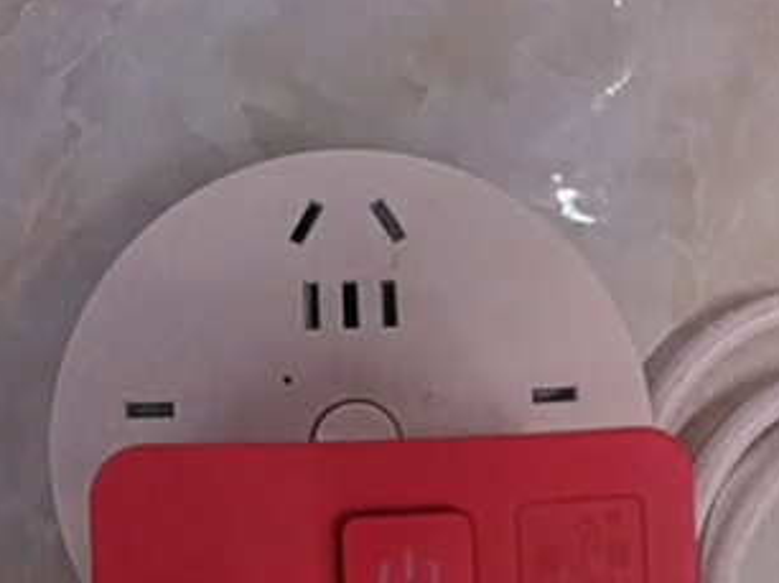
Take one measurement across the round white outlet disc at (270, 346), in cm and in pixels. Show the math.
Actual size ≈ 9.1 cm
Endpoints: (55, 408), (581, 257)
Size in the image = sqrt((581 - 55)^2 + (408 - 257)^2) = 547 px
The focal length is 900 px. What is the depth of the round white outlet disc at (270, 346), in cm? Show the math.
Depth = focal length * actual size / size in the image = 900 * 9.1 / 547 = 15.0 cm
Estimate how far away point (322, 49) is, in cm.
19.5
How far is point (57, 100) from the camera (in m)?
0.192
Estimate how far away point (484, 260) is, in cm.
15.0
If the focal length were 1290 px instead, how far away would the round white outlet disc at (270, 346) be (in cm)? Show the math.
Depth = focal length * actual size / size in the image = 1290 * 9.1 / 547 = 21.5 cm
